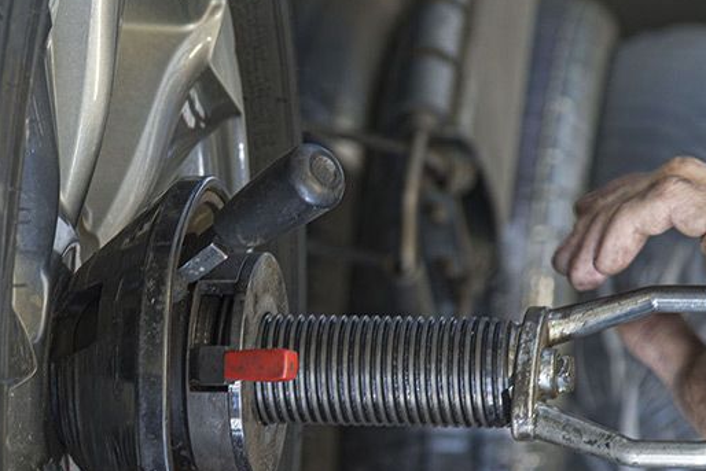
What's the grasp width for the threaded shaft (millimeters)? A rough figure will do. Leave out the unit.
45
The threaded shaft at (389, 370) from the metal clamp handle at (583, 430), distance (millimeters)? A rough figure will do. Leave out the unit.
86
What's the depth to the threaded shaft (millimeters)? A rough figure will do. Leave out the unit.
1080
